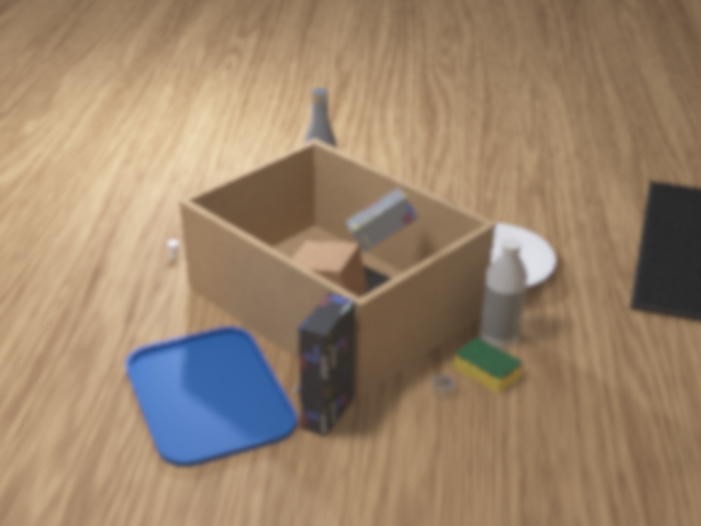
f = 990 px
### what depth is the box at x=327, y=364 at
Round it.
1.3 metres.

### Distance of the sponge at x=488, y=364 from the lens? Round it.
1.5 metres.

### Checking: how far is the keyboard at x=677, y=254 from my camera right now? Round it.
1.8 metres.

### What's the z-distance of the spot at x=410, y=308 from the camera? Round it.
1.5 metres.

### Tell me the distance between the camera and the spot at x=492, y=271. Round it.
1.5 metres.

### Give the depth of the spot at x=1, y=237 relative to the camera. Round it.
1.8 metres.

